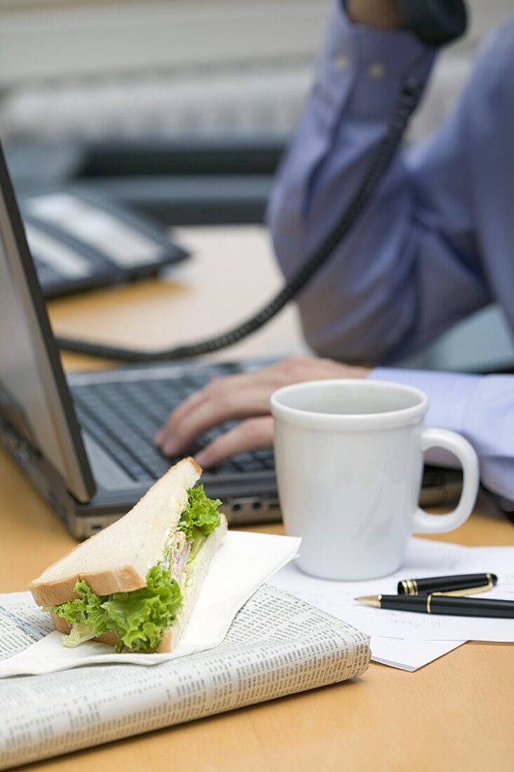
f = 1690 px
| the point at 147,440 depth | 105 centimeters |
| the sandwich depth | 77 centimeters |
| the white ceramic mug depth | 87 centimeters |
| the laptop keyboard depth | 110 centimeters |
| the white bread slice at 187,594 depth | 81 centimeters |
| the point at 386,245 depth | 141 centimeters |
